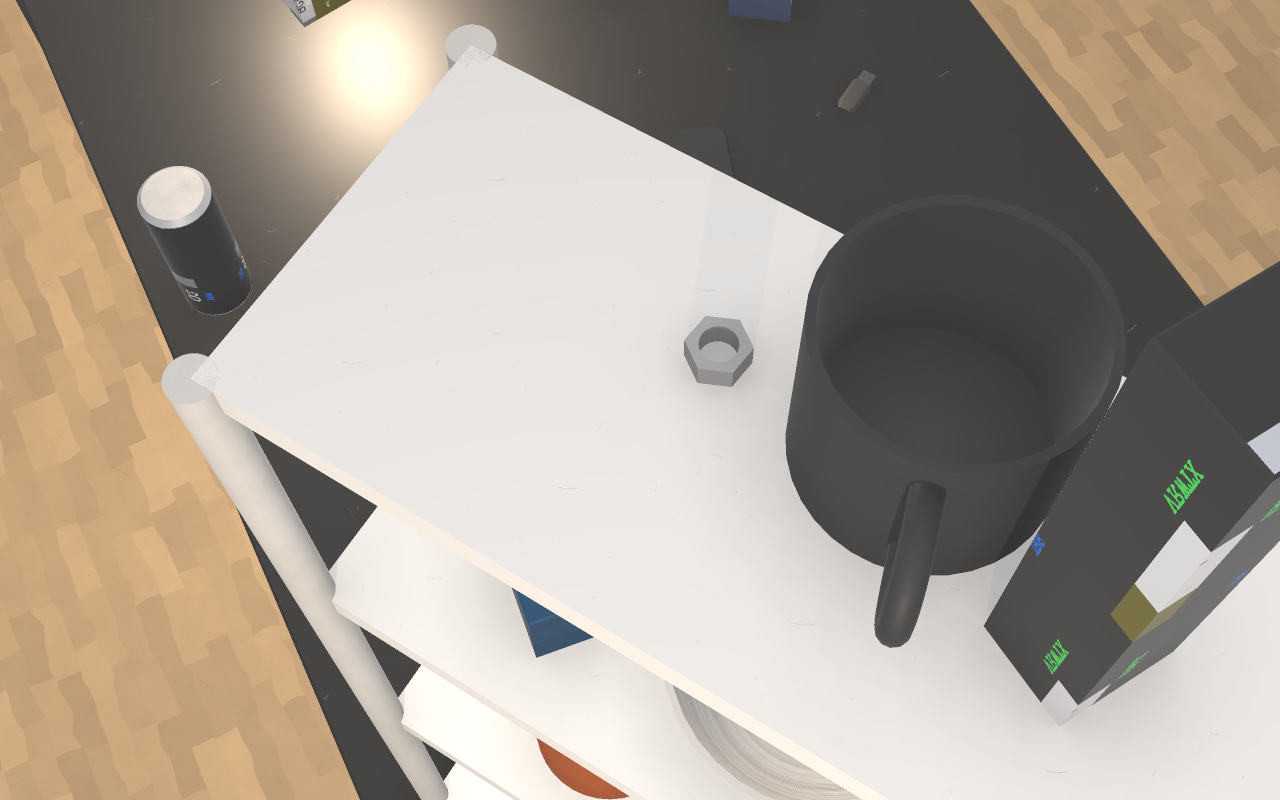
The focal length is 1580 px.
[request] From the camera, how far is the plug seen at (x=856, y=92)? Use cm.
[reply] 131.7
[request] From the camera, how far is the can seen at (x=195, y=239)? Use cm.
[reply] 114.1
[request] From the camera, how far is the box seen at (x=1155, y=507)? Use cm.
[reply] 34.0
